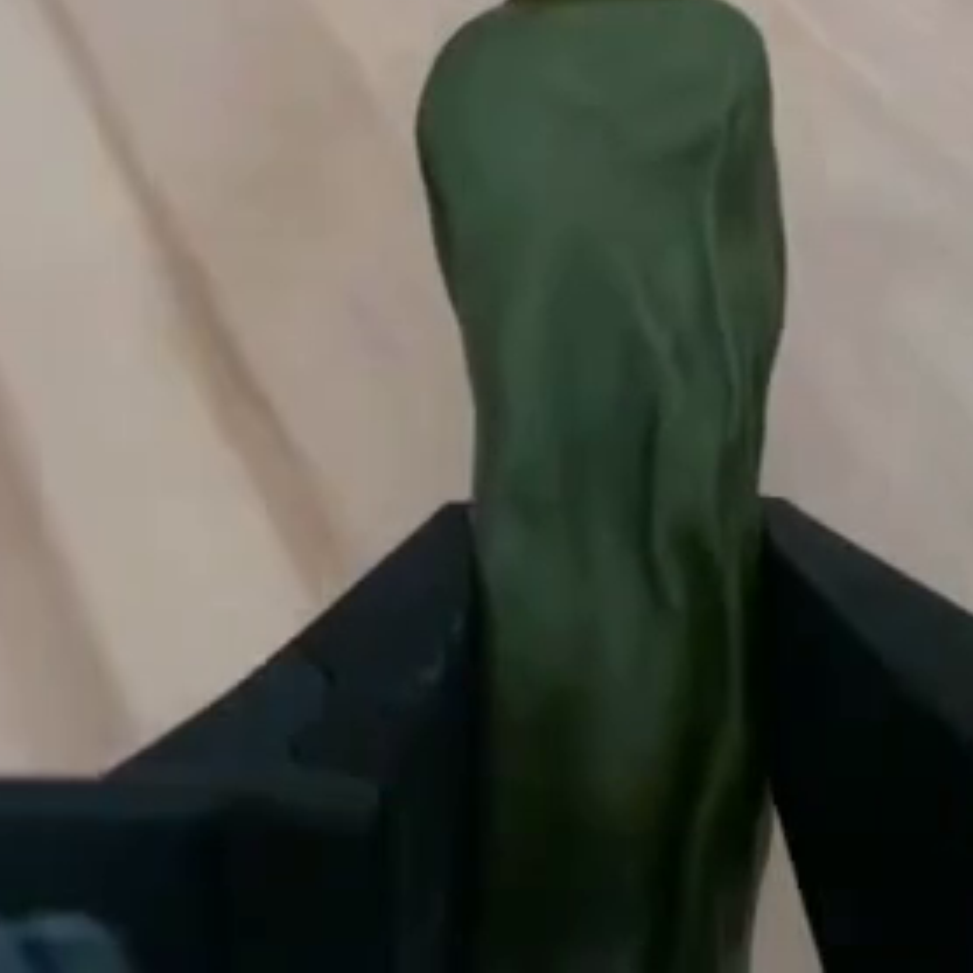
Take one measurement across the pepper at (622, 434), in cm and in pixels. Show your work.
True span ≈ 2.5 cm
Opposite edges: (475, 446), (761, 424)
Span in pixels = √((761 - 475)² + (446 - 424)²) = 287 px
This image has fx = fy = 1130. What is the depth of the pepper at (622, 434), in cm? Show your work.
Depth = focal length · true span / span in pixels = 1130 · 2.5 / 287 = 9.8 cm
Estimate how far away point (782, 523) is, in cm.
9.7
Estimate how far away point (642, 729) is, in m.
0.088
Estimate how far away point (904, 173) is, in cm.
18.6
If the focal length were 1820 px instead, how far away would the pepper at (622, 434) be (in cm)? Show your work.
Depth = focal length · true span / span in pixels = 1820 · 2.5 / 287 = 15.9 cm
